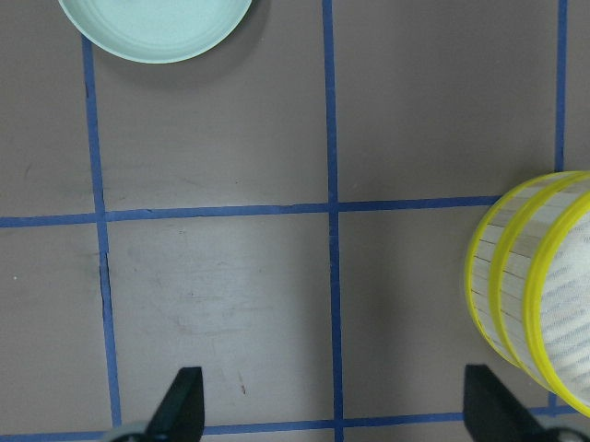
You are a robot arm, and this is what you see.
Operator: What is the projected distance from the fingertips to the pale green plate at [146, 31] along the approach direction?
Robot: About 28.5cm
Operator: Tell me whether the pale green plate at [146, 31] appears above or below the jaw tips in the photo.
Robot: Above
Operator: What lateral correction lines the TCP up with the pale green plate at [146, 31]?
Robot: Left 16.2cm
